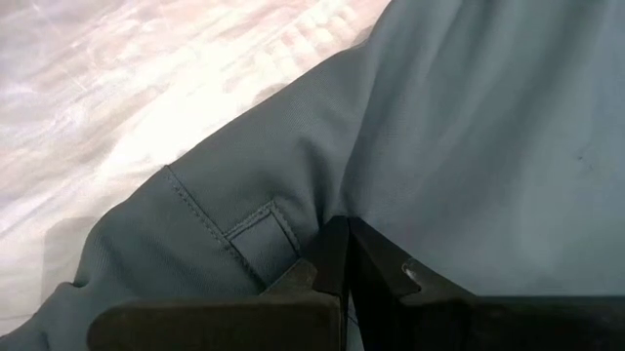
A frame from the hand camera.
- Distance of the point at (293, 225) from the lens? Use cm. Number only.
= 10.3
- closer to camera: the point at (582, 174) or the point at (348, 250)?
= point at (348, 250)
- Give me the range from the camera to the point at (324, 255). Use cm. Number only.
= 7.6
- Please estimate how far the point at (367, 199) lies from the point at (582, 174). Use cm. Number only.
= 10.2
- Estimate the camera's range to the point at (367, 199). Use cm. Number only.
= 11.4
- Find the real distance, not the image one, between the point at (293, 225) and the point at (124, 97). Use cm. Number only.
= 6.4
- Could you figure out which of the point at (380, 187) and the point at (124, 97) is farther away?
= point at (380, 187)
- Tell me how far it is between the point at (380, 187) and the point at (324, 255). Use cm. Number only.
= 4.7
